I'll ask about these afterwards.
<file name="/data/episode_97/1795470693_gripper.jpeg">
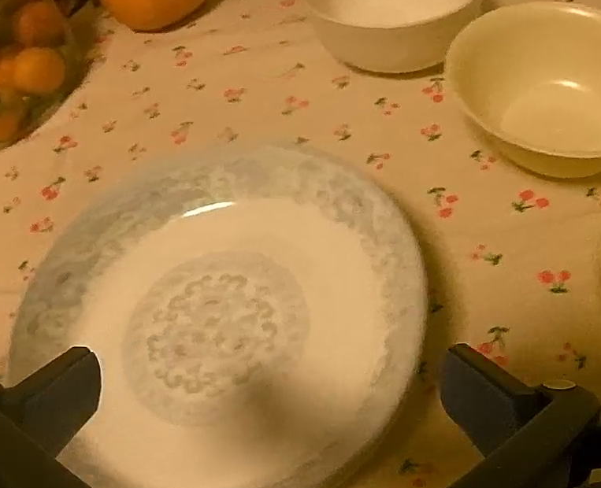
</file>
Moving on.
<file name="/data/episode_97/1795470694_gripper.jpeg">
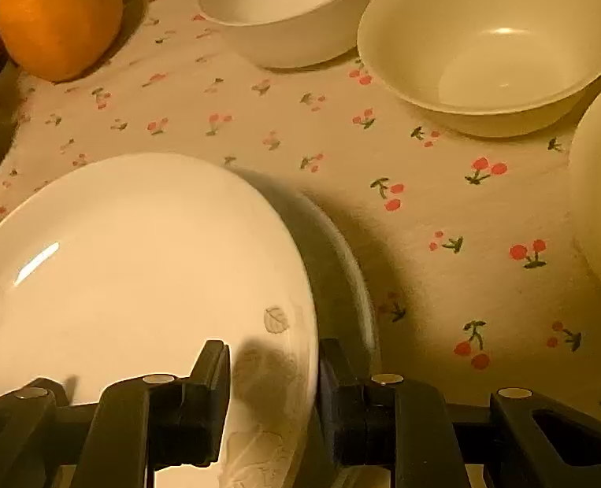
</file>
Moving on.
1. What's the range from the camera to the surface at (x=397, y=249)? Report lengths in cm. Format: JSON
{"result_cm": 22.7}
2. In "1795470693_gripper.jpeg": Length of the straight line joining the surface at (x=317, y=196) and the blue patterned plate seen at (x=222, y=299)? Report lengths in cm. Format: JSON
{"result_cm": 6.1}
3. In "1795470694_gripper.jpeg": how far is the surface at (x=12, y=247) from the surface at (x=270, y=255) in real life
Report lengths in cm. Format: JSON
{"result_cm": 11.4}
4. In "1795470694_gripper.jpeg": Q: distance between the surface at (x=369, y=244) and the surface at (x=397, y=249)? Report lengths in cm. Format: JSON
{"result_cm": 1.3}
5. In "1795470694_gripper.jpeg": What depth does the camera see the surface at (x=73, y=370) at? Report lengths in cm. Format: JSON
{"result_cm": 19.1}
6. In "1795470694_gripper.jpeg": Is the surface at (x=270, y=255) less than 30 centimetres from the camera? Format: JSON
{"result": true}
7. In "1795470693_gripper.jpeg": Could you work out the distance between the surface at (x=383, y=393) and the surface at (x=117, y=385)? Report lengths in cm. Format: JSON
{"result_cm": 11.4}
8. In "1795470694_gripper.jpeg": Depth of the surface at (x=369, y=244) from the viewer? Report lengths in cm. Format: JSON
{"result_cm": 23.4}
